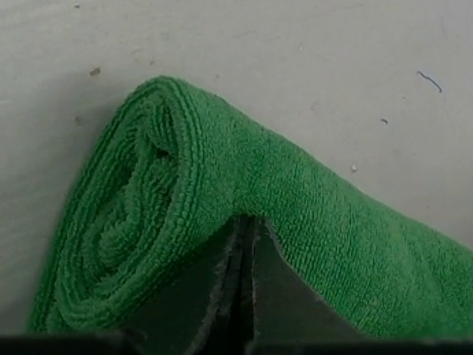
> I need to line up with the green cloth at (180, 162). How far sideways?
1.6 centimetres left.
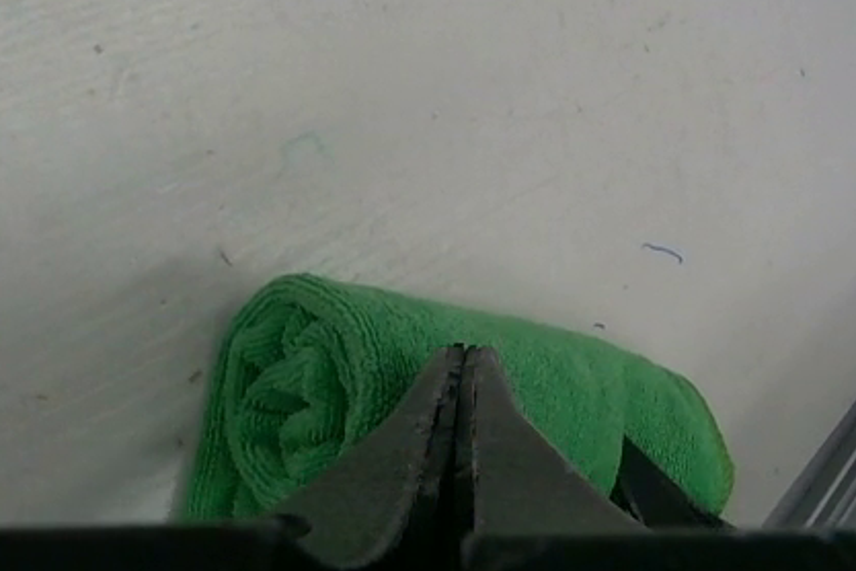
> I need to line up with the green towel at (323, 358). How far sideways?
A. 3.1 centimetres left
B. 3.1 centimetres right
A
